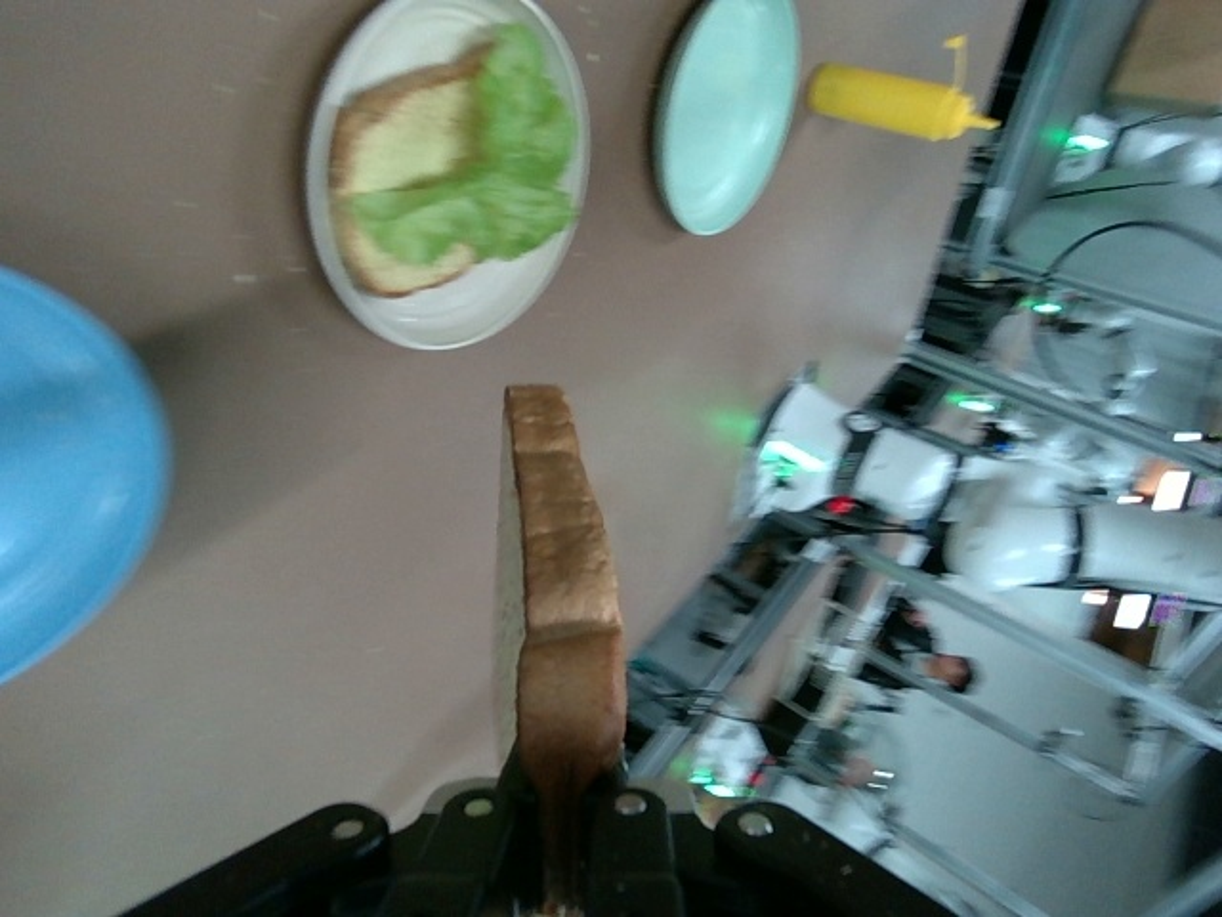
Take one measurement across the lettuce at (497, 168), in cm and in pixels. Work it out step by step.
Actual size ≈ 13.4 cm
Edge pixels: (417, 263), (558, 97)
Apparent size = √((558 − 417)² + (263 − 97)²) = 218 px
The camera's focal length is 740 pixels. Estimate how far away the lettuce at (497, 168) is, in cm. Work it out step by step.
Distance from the camera = focal length × actual size ÷ apparent size = 740 × 13.4 ÷ 218 = 45.5 cm
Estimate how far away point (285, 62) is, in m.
0.337
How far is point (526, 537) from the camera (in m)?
0.132
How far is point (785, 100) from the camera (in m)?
0.680
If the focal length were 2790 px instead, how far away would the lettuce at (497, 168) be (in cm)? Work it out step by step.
Distance from the camera = focal length × actual size ÷ apparent size = 2790 × 13.4 ÷ 218 = 171.5 cm
